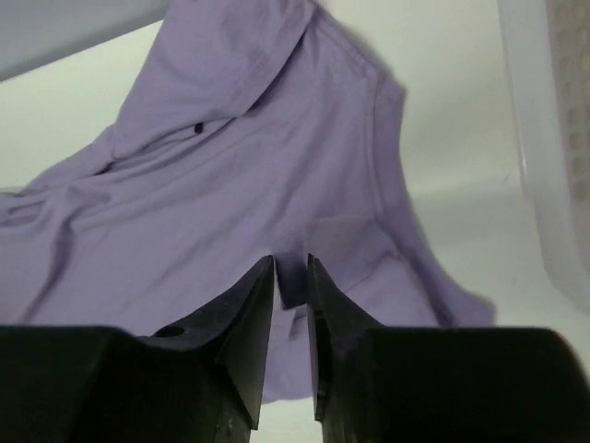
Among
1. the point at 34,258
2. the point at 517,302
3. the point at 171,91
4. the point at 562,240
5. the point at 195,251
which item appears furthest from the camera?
the point at 34,258

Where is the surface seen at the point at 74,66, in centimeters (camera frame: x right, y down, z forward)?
(-22.4, -15.0, 35.1)

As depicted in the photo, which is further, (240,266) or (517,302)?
(240,266)

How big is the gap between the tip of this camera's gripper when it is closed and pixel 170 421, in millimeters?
105

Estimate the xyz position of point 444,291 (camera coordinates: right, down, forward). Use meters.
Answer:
(0.105, 0.053, 0.267)

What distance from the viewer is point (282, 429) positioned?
0.33m

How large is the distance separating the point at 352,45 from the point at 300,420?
31.5cm

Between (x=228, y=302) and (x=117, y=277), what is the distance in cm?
32.4

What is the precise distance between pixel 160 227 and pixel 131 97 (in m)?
0.12

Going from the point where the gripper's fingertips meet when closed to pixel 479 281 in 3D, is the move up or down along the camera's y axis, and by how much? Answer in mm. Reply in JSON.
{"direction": "down", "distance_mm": 26}

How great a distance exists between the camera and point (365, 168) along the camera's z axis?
0.27 meters

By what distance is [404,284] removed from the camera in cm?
27.5

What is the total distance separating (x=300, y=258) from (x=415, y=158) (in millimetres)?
119

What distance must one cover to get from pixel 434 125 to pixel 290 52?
0.12 m

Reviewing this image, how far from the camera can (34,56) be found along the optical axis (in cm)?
36.3

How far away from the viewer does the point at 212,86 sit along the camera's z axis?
0.29 metres

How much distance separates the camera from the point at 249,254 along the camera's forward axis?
0.32 m

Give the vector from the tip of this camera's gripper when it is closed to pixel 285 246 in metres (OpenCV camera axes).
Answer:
(-0.009, 0.004, 0.154)

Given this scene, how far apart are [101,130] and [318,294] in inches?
13.28

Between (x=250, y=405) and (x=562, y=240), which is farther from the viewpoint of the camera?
(x=562, y=240)

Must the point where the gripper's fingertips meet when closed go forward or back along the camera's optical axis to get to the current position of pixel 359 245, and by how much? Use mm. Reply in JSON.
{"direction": "forward", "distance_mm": 132}

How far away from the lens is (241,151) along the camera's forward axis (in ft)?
0.98

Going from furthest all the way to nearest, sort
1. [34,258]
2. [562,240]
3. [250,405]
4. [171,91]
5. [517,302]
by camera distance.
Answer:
1. [34,258]
2. [171,91]
3. [517,302]
4. [562,240]
5. [250,405]

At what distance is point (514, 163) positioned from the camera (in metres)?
0.24

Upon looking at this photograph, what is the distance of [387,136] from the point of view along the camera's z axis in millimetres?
264

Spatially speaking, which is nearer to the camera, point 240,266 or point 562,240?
point 562,240

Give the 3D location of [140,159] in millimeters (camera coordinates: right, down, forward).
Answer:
(-149, -56, 331)
